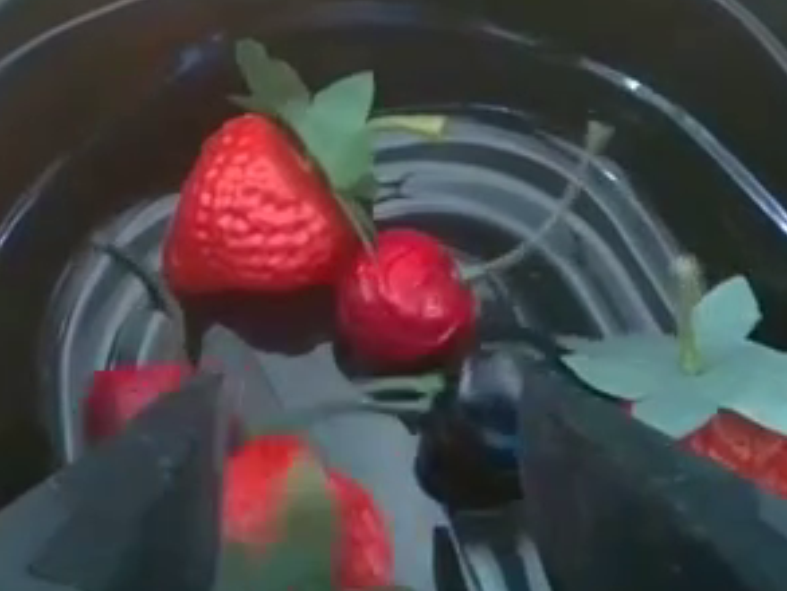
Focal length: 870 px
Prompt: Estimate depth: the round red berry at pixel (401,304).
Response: 5.6 in

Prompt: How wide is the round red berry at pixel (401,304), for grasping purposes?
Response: 0.9 in

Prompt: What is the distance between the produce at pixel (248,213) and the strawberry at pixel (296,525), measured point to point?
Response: 2.0 in

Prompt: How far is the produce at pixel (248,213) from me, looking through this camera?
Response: 5.7 in

